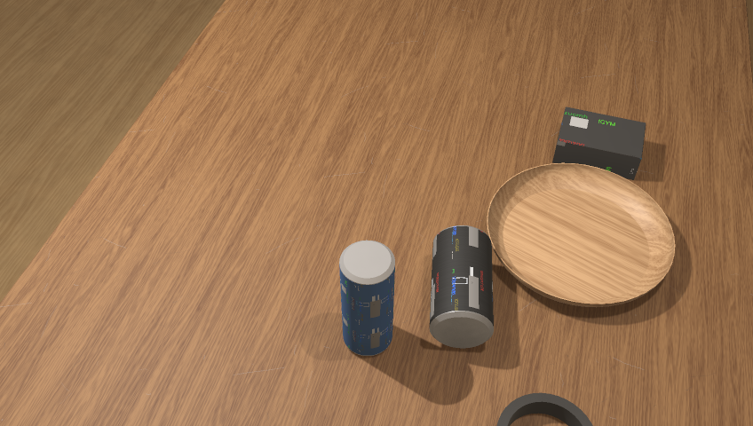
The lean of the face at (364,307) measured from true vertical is 0 deg.
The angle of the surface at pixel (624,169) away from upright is 0 deg.
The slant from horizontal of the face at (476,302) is 22 deg.
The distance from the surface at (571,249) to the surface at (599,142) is 15.9 cm.
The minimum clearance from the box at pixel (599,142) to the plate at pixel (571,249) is 2.0 cm.
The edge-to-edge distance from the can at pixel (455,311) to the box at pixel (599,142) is 19.5 cm.
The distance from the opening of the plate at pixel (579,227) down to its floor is 2.4 cm.
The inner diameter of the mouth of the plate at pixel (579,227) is 21.3 cm.
